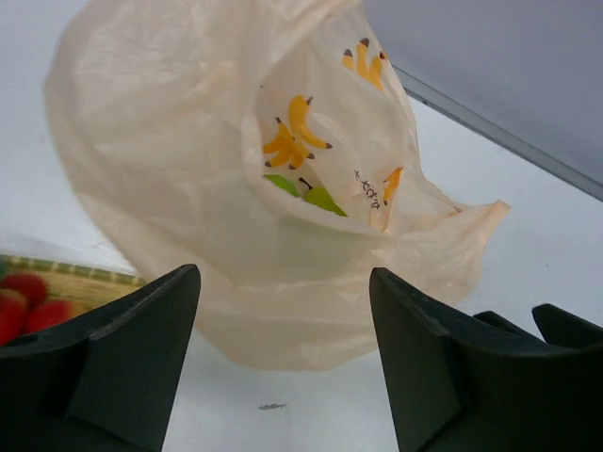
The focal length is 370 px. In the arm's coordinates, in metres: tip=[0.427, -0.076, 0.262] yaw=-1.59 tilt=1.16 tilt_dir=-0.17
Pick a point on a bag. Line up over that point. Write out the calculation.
Bag: at (168, 93)
Where the gripper would land: (219, 300)
Gap right in the picture ≈ -0.057 m
Gap up in the picture ≈ 0.160 m
Picture right, in the arm's axes = (cos(yaw), sin(yaw)) = (cos(-1.59), sin(-1.59)) = (-0.019, -1.000)
Picture up, in the arm's axes = (-sin(yaw), cos(yaw)) = (1.000, -0.019)
Move = gap right * picture right + gap up * picture up = -0.057 * (-0.019, -1.000) + 0.160 * (1.000, -0.019) = (0.161, 0.054) m
New position = tip + move = (0.427, -0.076) + (0.161, 0.054) = (0.588, -0.022) m
Distance to move = sqrt(0.161^2 + 0.054^2) = 0.170 m
Lined up before moving (within 0.02 m)? 0.170 >= 0.02, so no
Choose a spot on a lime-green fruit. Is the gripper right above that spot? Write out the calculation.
Lime-green fruit: at (317, 197)
Where the gripper would land: (219, 300)
Gap right in the picture ≈ 0.077 m
Gap up in the picture ≈ 0.093 m
Picture right, in the arm's axes = (cos(yaw), sin(yaw)) = (cos(-1.59), sin(-1.59)) = (-0.019, -1.000)
Picture up, in the arm's axes = (-sin(yaw), cos(yaw)) = (1.000, -0.019)
Move = gap right * picture right + gap up * picture up = 0.077 * (-0.019, -1.000) + 0.093 * (1.000, -0.019) = (0.092, -0.079) m
New position = tip + move = (0.427, -0.076) + (0.092, -0.079) = (0.519, -0.155) m
Distance to move = sqrt(0.092^2 + (-0.079)^2) = 0.121 m
Lined up (within 0.02 m)? 0.121 >= 0.02, so no
